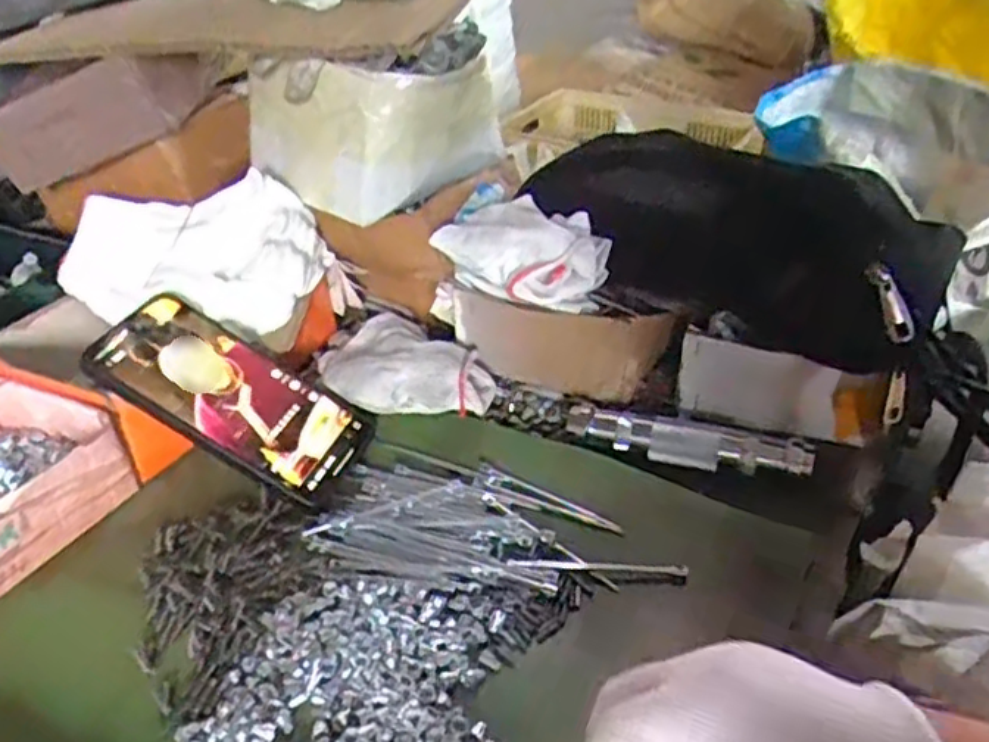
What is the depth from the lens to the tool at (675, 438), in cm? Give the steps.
Edge pixels: (566, 422), (813, 467)
Actual size across the line of sight: about 14.8 cm
Size in the image = sqrt((813 - 566)^2 + (467 - 422)^2) = 251 px
Focal length: about 840 px
Depth = focal length * actual size / size in the image = 840 * 14.8 / 251 = 49.5 cm
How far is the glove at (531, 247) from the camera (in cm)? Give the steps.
Edge pixels: (434, 232), (604, 283)
Actual size across the line of sight: about 11.2 cm
Size in the image = sqrt((604 - 434)^2 + (283 - 232)^2) = 177 px
Depth = focal length * actual size / size in the image = 840 * 11.2 / 177 = 53.2 cm
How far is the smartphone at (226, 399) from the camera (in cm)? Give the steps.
Edge pixels: (113, 326), (345, 470)
Actual size across the line of sight: about 16.0 cm
Size in the image = sqrt((345 - 113)^2 + (470 - 326)^2) = 273 px
Depth = focal length * actual size / size in the image = 840 * 16.0 / 273 = 49.2 cm
